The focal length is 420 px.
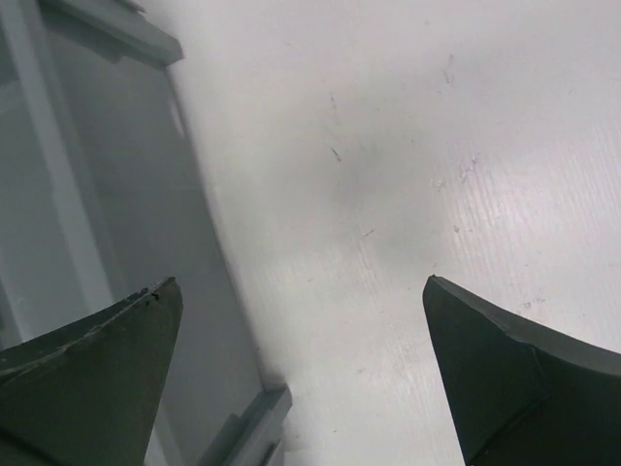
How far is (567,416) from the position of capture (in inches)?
2.70

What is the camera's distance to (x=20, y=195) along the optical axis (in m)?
0.411

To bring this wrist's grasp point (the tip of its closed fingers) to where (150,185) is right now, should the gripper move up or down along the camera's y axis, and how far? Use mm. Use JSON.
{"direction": "up", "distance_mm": 51}

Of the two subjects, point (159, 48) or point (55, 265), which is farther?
point (55, 265)

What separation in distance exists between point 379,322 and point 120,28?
288 millimetres

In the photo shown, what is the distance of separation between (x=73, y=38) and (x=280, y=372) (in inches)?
11.54

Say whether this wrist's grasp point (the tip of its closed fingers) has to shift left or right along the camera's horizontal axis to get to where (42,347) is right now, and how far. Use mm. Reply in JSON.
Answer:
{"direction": "left", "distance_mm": 53}

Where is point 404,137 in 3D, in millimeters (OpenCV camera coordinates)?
(73, -74, 327)

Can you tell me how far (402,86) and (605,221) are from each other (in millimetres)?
178

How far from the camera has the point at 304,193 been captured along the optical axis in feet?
1.147

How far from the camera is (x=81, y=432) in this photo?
0.083 meters

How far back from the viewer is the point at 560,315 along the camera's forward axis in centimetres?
31.4

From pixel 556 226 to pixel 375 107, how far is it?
0.162 meters

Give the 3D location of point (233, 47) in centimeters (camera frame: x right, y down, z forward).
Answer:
(-6.5, -15.6, 35.0)

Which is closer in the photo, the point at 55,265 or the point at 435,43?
the point at 435,43

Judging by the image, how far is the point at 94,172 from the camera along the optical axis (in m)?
0.229

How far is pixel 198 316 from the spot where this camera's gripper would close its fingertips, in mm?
170

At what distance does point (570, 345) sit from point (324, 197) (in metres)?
0.269

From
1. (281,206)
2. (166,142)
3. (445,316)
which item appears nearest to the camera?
(445,316)

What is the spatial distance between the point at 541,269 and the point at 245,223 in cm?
23.8

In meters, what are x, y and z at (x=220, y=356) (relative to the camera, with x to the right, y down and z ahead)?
(-0.067, 0.092, 0.310)

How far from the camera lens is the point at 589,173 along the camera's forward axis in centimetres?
30.0

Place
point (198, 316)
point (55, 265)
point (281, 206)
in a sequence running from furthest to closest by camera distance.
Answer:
point (55, 265), point (281, 206), point (198, 316)

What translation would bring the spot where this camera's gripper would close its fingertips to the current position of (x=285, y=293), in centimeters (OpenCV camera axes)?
(-1.9, 3.3, 21.4)

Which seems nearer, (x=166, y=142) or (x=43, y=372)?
(x=43, y=372)

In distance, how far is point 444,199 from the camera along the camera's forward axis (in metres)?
0.325

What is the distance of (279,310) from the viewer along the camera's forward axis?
366 millimetres
